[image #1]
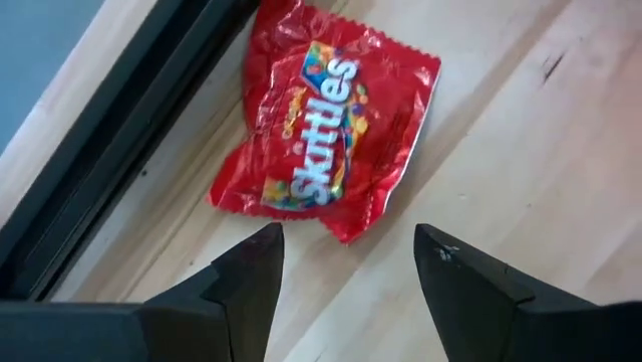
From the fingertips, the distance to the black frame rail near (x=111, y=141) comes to 9.1 centimetres.
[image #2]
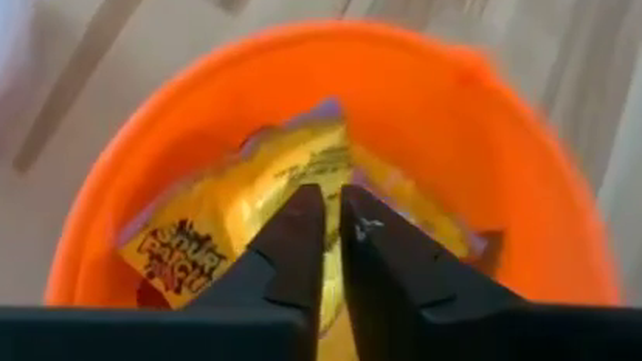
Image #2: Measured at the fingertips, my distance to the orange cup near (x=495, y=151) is 7.3 centimetres.
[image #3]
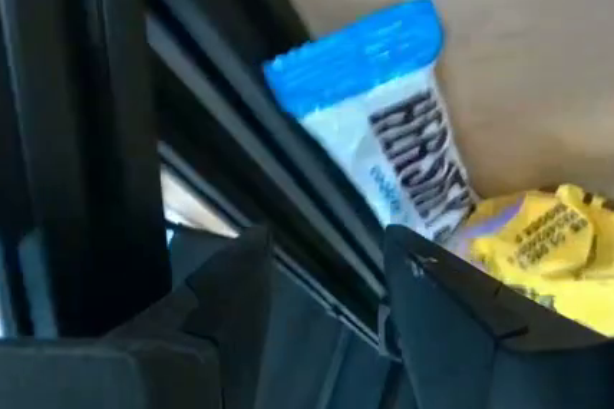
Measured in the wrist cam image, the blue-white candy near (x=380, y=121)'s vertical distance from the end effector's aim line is 3.0 centimetres up.
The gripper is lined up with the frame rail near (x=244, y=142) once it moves 2.2 centimetres to the left and 2.0 centimetres up.
